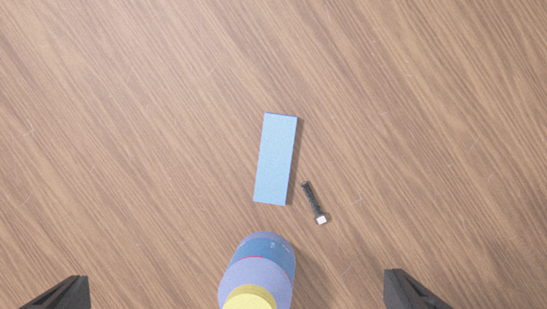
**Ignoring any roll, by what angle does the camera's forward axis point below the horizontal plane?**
80 degrees.

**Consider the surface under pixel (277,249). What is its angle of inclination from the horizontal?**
90 degrees.

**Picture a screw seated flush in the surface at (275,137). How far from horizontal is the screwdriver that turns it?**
90 degrees.

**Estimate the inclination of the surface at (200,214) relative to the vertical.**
90 degrees.

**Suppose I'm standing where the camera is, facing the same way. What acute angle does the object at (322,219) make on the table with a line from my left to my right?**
64 degrees.

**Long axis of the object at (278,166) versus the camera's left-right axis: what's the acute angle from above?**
82 degrees.

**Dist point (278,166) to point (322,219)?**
0.05 m.

